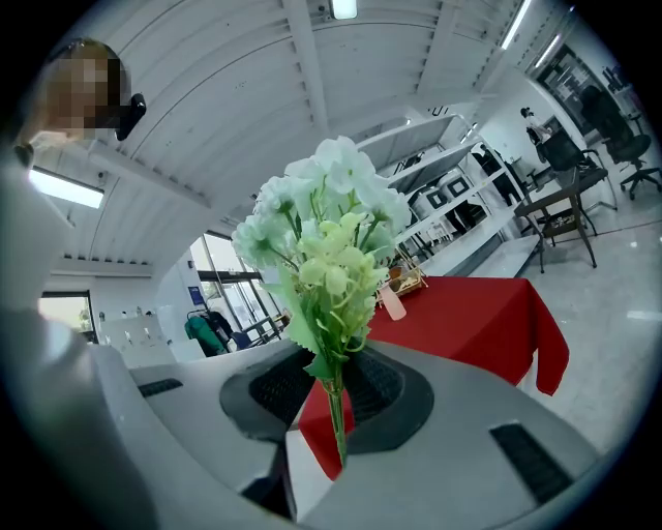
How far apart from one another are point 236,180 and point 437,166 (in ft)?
8.02

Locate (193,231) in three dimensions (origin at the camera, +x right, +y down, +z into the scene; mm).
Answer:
(-2121, -476, 1922)

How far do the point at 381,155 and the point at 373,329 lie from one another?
1.70m

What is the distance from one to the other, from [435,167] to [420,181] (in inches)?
10.19

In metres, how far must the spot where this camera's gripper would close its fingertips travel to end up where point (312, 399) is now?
0.37

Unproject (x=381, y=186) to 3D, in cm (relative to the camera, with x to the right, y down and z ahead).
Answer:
(3.4, -5.2, 9.9)

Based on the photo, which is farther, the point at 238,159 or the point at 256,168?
the point at 256,168

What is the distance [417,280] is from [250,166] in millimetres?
2307

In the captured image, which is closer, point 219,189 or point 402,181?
point 402,181

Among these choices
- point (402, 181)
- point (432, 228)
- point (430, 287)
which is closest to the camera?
point (430, 287)

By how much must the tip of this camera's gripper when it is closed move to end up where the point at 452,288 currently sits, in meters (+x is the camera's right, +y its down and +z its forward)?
(0.419, 0.036, 0.348)

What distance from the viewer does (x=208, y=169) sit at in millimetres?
1452

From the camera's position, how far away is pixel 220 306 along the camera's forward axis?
3699 mm

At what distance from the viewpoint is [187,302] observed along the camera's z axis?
8.334ft

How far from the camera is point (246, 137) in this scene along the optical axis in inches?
55.28

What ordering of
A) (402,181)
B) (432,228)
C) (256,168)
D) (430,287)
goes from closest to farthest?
1. (430,287)
2. (402,181)
3. (256,168)
4. (432,228)

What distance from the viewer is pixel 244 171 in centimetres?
178.6

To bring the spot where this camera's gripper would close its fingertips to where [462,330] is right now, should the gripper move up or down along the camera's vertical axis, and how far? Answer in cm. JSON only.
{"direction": "down", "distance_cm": 9.0}

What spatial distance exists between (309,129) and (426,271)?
2.25 m

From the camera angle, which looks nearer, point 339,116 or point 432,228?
point 339,116

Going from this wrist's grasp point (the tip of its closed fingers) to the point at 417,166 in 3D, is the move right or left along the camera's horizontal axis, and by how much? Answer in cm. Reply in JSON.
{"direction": "right", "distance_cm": 71.4}

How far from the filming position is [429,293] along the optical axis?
0.54 metres

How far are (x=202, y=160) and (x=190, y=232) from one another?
115.1cm

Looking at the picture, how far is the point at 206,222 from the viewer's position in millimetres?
1928

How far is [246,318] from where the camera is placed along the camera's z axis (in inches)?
178.49

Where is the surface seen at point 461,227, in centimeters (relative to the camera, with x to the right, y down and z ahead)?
(309.3, -83.8, 306.0)

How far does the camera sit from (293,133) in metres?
1.67
